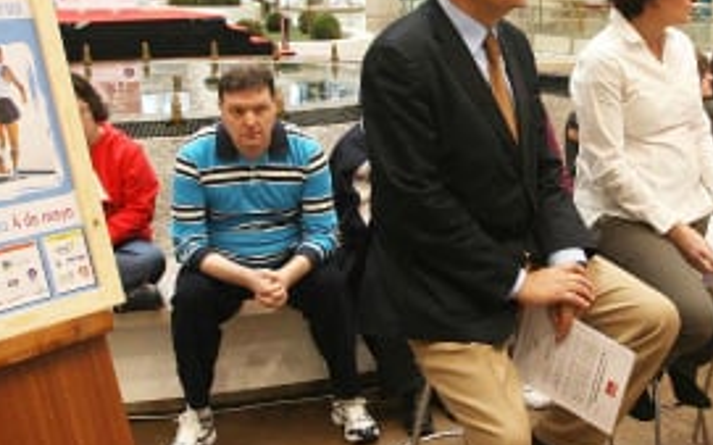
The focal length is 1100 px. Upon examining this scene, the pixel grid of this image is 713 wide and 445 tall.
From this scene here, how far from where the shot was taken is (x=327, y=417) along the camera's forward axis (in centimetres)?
375

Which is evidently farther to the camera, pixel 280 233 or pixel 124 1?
pixel 124 1

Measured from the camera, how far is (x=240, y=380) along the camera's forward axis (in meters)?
3.85

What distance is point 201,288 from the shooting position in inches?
136

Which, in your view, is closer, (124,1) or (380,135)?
(380,135)

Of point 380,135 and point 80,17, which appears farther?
point 80,17

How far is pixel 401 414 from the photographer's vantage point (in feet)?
12.2

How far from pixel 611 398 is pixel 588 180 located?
76 cm

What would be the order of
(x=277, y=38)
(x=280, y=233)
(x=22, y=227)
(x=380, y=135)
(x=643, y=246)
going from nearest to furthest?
(x=22, y=227) < (x=380, y=135) < (x=643, y=246) < (x=280, y=233) < (x=277, y=38)

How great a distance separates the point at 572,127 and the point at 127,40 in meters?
7.40

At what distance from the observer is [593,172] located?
9.09ft

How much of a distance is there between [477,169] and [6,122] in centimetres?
102

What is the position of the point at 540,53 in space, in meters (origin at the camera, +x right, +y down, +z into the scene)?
(2.83, -2.59, 16.64)

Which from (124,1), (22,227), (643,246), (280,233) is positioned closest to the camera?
(22,227)

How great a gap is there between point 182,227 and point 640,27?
5.07 ft

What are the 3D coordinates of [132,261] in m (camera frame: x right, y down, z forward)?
(-0.70, 0.12, 3.66)

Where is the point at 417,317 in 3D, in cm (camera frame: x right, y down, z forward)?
(13, 19, 226)

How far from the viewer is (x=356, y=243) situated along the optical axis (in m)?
3.65

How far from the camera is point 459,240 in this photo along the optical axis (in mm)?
2216

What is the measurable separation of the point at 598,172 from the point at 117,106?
424cm

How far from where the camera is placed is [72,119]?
1578 millimetres

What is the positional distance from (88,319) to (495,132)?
993mm

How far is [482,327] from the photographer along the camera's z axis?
88.3 inches
